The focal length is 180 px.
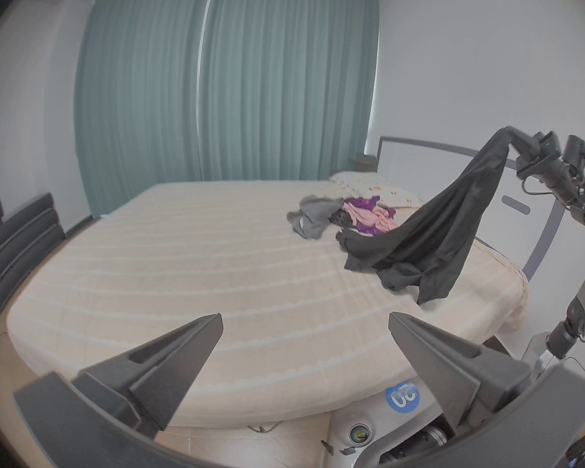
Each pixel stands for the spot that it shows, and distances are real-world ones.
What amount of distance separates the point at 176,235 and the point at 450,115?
1551mm

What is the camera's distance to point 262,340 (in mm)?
326

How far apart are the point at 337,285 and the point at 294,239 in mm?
254

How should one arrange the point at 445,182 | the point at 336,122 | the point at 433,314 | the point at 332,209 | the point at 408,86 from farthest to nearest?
the point at 336,122 > the point at 408,86 > the point at 445,182 > the point at 332,209 > the point at 433,314

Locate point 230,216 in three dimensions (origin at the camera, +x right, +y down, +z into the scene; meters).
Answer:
(-0.284, -0.079, 0.814)

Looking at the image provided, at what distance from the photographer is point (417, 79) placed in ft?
2.885

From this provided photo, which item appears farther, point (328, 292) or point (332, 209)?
point (332, 209)

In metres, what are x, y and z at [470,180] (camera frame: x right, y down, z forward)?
(0.314, -0.095, 0.225)

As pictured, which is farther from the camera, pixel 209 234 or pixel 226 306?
pixel 209 234

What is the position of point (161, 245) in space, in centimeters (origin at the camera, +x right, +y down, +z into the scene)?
(-47.3, 4.2, 57.6)

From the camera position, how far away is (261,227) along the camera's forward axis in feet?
2.388

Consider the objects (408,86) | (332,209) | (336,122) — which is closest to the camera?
(332,209)

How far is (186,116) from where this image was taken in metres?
1.368

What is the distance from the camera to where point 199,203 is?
93.8 cm

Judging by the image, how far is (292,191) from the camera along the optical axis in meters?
1.210

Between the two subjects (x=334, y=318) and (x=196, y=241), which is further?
(x=196, y=241)

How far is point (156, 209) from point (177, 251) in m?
0.504

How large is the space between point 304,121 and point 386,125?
765mm

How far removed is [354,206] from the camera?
0.776 metres

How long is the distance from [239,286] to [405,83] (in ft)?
5.801

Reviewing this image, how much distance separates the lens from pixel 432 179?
0.935 m

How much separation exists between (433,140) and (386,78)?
2.981 ft

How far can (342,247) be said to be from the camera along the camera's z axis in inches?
24.08
